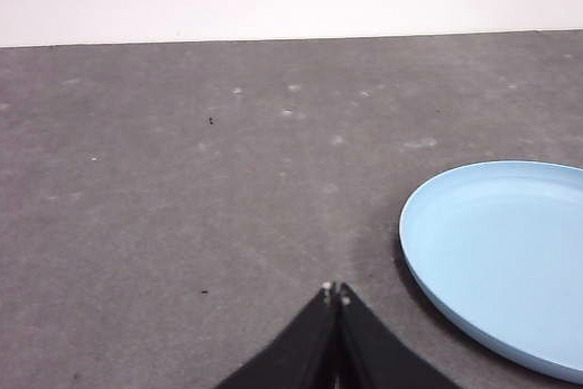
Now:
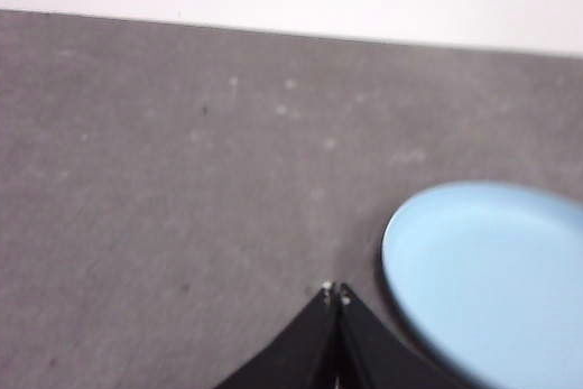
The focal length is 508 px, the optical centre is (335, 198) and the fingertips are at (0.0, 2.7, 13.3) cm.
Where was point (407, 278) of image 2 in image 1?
[427, 260]
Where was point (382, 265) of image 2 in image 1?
[402, 251]
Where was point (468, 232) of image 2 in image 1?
[486, 211]
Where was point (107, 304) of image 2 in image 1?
[126, 315]
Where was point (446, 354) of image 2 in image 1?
[475, 333]
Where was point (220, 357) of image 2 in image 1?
[245, 356]
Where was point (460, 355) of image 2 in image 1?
[488, 334]
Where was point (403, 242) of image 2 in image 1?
[419, 226]
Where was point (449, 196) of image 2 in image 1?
[463, 178]
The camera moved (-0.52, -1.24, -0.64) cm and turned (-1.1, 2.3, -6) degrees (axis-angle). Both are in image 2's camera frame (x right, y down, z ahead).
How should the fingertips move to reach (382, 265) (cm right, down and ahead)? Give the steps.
In image 1: (402, 251)
Lens distortion: small
Corrected for the turn = (402, 251) rotated by (1.1, -2.3, 6) degrees = (376, 247)
Disparity in y = 247 - 265 = -18 px
Pixels from centre = 247 - 198 = 49 px
Depth = (focal length · move down - pixels from centre · move ahead) / disparity = (508 · (-1.24) - 49 · (-0.64)) / (-18) = (-629.92 - (-31.36)) / (-18) = -598.56 / (-18) = 33.3 cm
Right of the camera = (x - centre x) · depth / focal length = (382 - 335) · 33.3 / 508 = 3.1 cm
Down from the camera = (y - centre y) · depth / focal length = (265 - 198) · 33.3 / 508 = 4.4 cm
From the fingertips = (right, down, depth) - fingertips = (3.1, 4.4, 33.3) - (0.0, 2.7, 13.3) = (3.1, 1.7, 20.0) cm
If I closed now, would that point be between the fingertips? no
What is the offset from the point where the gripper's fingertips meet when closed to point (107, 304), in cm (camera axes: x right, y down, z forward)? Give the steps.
In image 1: (126, 315)
Lens distortion: small
Corrected for the turn = (126, 315) rotated by (1.1, -2.3, 6) degrees = (92, 283)
Disparity in y = 283 - 304 = -21 px
Pixels from centre = 283 - 198 = 85 px
Depth = (focal length · move down - pixels from centre · move ahead) / disparity = (508 · (-1.24) - 85 · (-0.64)) / (-21) = (-629.92 - (-54.4)) / (-21) = -575.52 / (-21) = 27.4 cm
Right of the camera = (x - centre x) · depth / focal length = (107 - 335) · 27.4 / 508 = -12.3 cm
Down from the camera = (y - centre y) · depth / focal length = (304 - 198) · 27.4 / 508 = 5.7 cm
From the fingertips = (right, down, depth) - fingertips = (-12.3, 5.7, 27.4) - (0.0, 2.7, 13.3) = (-12.3, 3.0, 14.1) cm
If I closed now, would that point be between the fingertips? no
